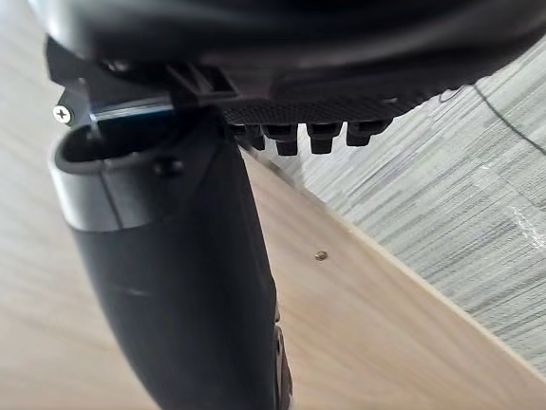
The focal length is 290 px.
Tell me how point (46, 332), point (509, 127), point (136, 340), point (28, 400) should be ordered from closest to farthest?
point (136, 340) → point (46, 332) → point (28, 400) → point (509, 127)

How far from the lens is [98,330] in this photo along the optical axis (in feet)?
0.64

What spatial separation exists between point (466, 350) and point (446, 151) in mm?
914

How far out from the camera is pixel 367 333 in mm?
225

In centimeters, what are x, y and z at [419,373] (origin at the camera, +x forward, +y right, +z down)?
(26.8, 14.1, 16.2)

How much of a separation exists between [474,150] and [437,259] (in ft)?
1.28

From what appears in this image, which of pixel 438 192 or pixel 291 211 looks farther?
pixel 438 192

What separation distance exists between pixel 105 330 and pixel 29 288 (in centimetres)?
5.1

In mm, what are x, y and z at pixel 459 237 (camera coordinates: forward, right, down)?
(793, 536, 95)

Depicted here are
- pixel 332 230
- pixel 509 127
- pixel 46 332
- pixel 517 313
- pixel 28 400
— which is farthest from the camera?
pixel 509 127

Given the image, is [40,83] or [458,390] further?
[458,390]

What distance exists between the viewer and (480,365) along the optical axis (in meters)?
0.28

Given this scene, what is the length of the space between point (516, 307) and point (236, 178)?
2.746 feet

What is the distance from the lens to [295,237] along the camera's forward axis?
172 mm

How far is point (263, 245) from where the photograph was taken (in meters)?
0.08

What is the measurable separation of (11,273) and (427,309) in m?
0.28

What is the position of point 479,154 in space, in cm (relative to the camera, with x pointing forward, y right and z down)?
(87.4, 65.9, -16.3)

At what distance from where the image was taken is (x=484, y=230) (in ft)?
2.44

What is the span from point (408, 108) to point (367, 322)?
0.20 m

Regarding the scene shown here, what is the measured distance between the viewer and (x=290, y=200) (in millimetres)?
158

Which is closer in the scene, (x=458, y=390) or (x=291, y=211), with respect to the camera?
(x=291, y=211)

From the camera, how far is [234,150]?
6.3cm

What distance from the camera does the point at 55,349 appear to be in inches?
7.82
